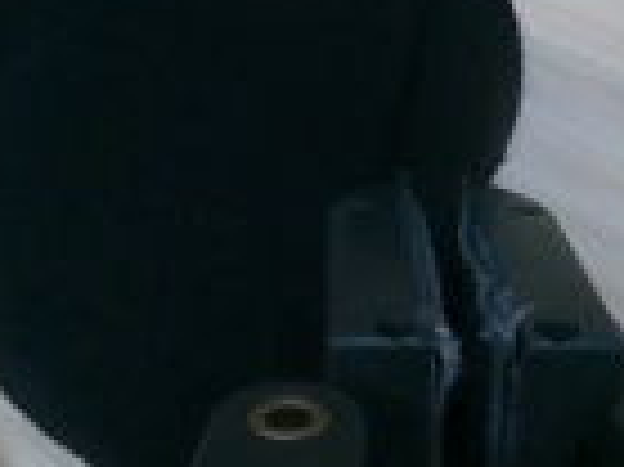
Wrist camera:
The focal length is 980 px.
**How far is the surface at (154, 33) away from the black fabric located at (217, 92)?**
Estimated: 2.0 cm.

**The surface at (123, 110) from the surface at (96, 110), distance?**
I get 0.6 cm.

**Are the camera and the black fabric located at (217, 92) separated by more than 23 cm? True or false?**
False

**Please give distance of the surface at (141, 69) from the surface at (249, 118).**
The distance is about 2.6 cm.

**Determine whether the surface at (141, 69) is positioned at a distance of less than 28 cm from the camera. True or false?**
True

**Estimate the distance from the camera to the surface at (123, 110).**
Its depth is about 18.5 cm.

**Need the farther of the surface at (96, 110) and the surface at (244, 415) from the camera.**
I'd go with the surface at (96, 110).

